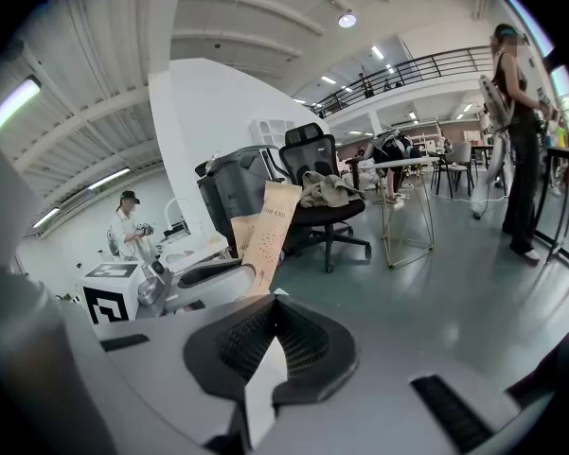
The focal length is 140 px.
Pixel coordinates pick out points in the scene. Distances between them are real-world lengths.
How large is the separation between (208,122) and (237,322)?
2716 mm

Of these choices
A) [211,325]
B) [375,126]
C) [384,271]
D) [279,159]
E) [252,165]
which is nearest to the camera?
[211,325]

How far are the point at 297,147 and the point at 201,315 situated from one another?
141.5 centimetres

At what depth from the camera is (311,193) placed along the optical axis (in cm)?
110.9

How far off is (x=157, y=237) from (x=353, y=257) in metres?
5.002

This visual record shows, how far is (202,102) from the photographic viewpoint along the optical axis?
1662 mm

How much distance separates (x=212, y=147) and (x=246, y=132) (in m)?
0.712

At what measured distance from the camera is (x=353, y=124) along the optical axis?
470.9cm

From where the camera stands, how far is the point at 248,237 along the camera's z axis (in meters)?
0.198

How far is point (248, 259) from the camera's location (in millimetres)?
172

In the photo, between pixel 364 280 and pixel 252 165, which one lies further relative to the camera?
pixel 252 165

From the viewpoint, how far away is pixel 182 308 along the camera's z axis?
0.370ft

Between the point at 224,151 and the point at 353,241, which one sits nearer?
the point at 353,241

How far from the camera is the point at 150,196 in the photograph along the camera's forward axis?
3.155 m

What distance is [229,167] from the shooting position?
3.479ft

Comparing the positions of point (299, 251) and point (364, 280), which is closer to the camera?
point (364, 280)

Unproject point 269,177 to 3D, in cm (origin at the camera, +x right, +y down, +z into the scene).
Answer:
(-12.9, -43.2, 118.3)

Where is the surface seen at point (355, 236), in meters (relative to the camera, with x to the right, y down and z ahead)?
(0.721, 0.087, 1.373)

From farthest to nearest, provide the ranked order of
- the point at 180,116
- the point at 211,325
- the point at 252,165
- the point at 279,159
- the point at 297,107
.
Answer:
the point at 297,107, the point at 180,116, the point at 279,159, the point at 252,165, the point at 211,325

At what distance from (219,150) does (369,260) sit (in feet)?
8.033

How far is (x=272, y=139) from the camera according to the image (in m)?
2.397

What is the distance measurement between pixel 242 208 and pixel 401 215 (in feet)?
5.848

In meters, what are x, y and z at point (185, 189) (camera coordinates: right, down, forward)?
(-0.936, -0.359, 1.158)
